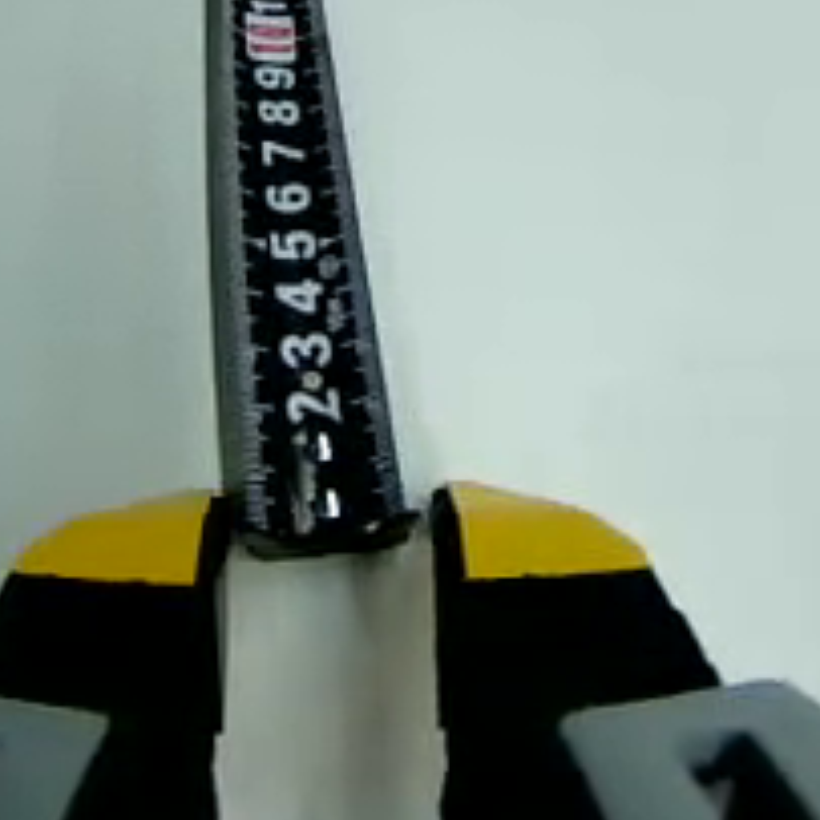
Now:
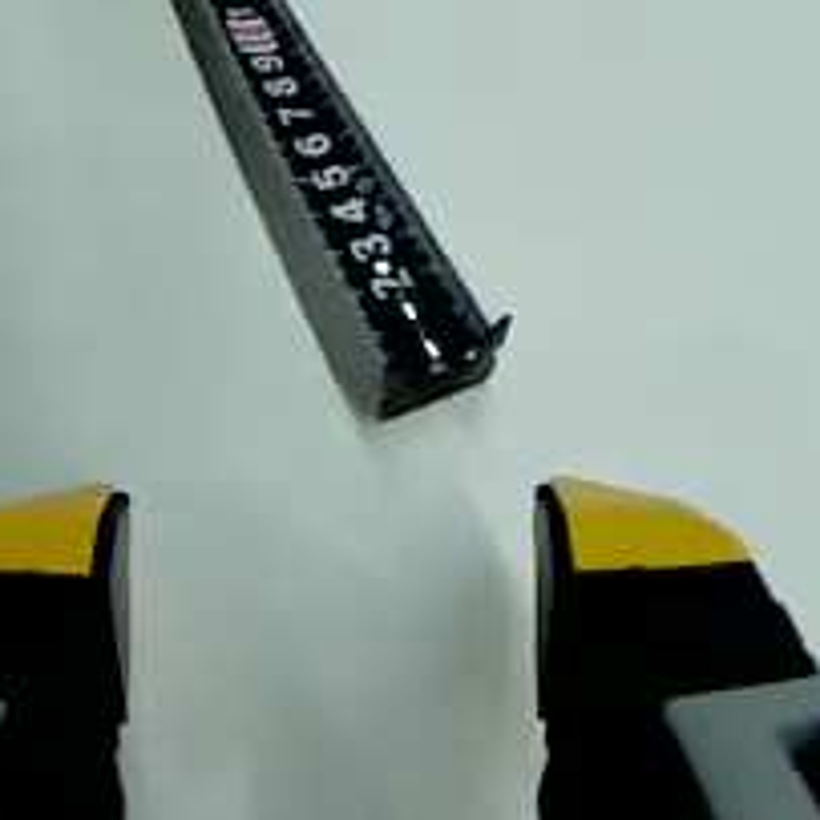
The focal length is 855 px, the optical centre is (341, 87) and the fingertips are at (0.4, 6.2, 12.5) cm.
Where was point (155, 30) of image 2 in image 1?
out of view
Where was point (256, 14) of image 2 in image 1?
[287, 11]
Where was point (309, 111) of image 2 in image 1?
[300, 151]
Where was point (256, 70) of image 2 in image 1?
[257, 85]
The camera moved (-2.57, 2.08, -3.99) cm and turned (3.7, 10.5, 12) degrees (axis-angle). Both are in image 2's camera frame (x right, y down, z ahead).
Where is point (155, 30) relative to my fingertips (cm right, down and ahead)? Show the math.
In image 1: out of view, so can't triangulate
Estimated depth ≈ 23.7 cm
Right of the camera = (x - centre x) × depth / focal length = (155 - 341) × 23.7 / 855 = -5.2 cm
Down from the camera = (y - centre y) × depth / focal length = (30 - 87) × 23.7 / 855 = -1.6 cm
Offset = (right, down, depth) - fingertips = (-5.2, -1.6, 23.7) - (0.4, 6.2, 12.5) = (-5.6, -7.8, 11.2) cm
Between the fingers? no
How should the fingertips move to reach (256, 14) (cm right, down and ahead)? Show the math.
In image 1: (287, 11)
Lens distortion: small
Corrected for the turn = (287, 11) rotated by (-3.7, -10.5, -12) degrees = (118, 95)
Disparity in x = 118 - 256 = -138 px
Pixels from centre = 118 - 341 = -223 px
Depth = (focal length × move right - pixels from centre × move ahead) / disparity = (855 × (-2.57) - (-223) × (-3.99)) / (-138) = (-2197.35 - 889.77) / (-138) = -3087.12 / (-138) = 22.4 cm
Right of the camera = (x - centre x) × depth / focal length = (256 - 341) × 22.4 / 855 = -2.2 cm
Down from the camera = (y - centre y) × depth / focal length = (14 - 87) × 22.4 / 855 = -1.9 cm
Offset = (right, down, depth) - fingertips = (-2.2, -1.9, 22.4) - (0.4, 6.2, 12.5) = (-2.6, -8.1, 9.9) cm
Between the fingers? no
